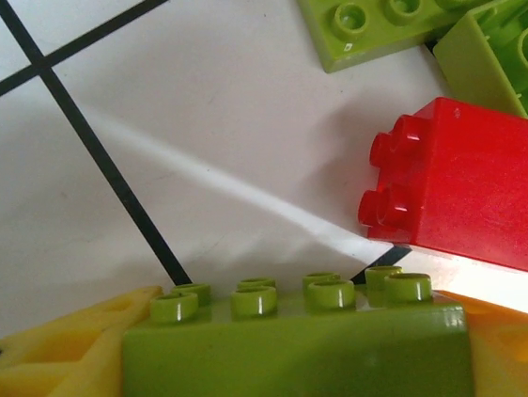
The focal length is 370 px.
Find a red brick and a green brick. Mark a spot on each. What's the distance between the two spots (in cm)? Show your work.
Red brick: pixel (486, 187), depth ~ 7.6 cm
Green brick: pixel (288, 353), depth ~ 6.8 cm
Difference in the image plane ~ 5.1 cm
Depth difference = 7.6 - 6.8 = 0.8 cm
Total distance = sqrt(difference in the image plane**2 + depth difference**2) = sqrt(5.1**2 + 0.8**2) = 5.2 cm
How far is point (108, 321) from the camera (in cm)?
7.5
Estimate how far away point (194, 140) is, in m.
0.104
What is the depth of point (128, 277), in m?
0.097
